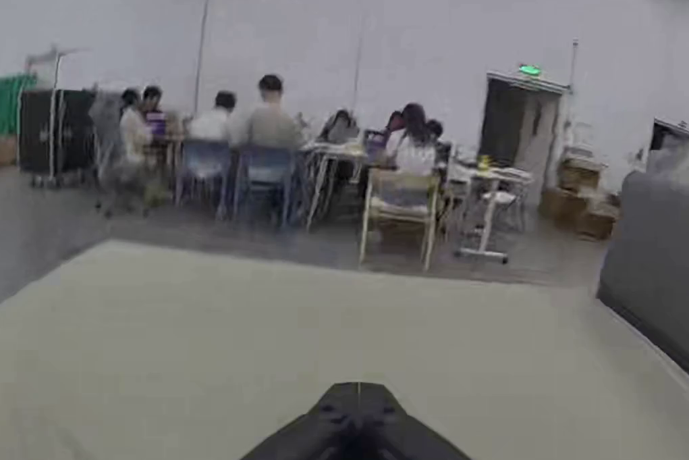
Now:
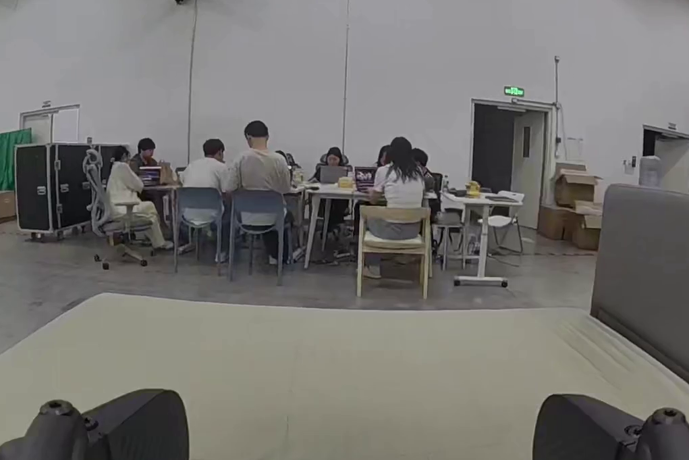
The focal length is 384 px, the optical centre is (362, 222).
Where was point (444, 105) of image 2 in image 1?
[458, 76]
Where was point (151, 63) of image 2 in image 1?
[164, 12]
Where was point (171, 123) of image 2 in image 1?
[179, 73]
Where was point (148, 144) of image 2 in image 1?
[155, 92]
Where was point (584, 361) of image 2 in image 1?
[591, 344]
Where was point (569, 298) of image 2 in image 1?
[567, 280]
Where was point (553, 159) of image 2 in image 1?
[561, 142]
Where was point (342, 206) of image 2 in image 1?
[348, 168]
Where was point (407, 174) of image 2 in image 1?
[421, 142]
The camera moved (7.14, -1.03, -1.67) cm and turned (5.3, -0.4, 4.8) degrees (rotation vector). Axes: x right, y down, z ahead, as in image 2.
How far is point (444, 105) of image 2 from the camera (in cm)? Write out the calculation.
Match in image 1: (458, 76)
Lens distortion: too large to triangulate
Estimated depth: about 590.4 cm
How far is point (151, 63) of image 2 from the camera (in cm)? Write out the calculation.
Match in image 1: (164, 12)
Lens distortion: too large to triangulate
Estimated depth: about 558.6 cm
